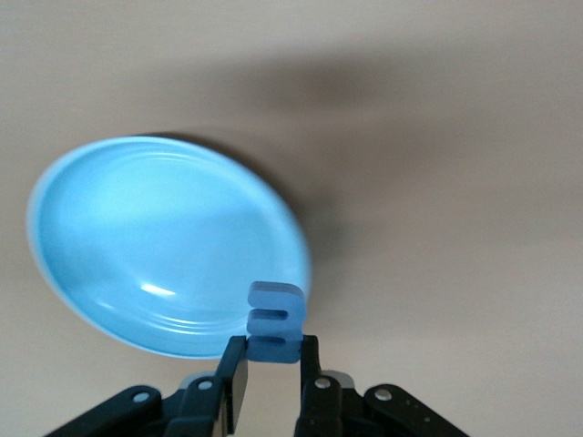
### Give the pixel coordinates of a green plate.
No green plate visible

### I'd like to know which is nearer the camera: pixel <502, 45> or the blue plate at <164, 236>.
Pixel <502, 45>

